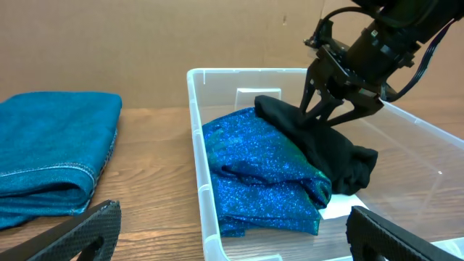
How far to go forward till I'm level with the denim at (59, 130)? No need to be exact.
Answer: It's 26 cm.
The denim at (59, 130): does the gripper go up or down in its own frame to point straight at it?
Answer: To aim directly at the denim at (59, 130), the end effector must shift, in its own frame, down.
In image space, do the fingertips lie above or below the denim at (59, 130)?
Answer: In the image, the fingertips are below the denim at (59, 130).
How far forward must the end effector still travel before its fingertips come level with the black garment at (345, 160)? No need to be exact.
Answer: About 19 cm.
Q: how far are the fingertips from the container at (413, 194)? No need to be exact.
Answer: Estimated at 32 cm.
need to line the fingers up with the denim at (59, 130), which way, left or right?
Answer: The answer is left.
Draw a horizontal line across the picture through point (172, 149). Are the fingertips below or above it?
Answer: The fingertips appear below point (172, 149) in the picture.
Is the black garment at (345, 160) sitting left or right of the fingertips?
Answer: The answer is right.
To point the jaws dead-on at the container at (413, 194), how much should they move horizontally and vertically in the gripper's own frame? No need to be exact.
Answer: To line the gripper up with the container at (413, 194) in its own frame, it should move 24 cm to the right and 14 cm down.
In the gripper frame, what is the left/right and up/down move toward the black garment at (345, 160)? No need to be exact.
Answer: You'd move 15 cm to the right and 10 cm down.
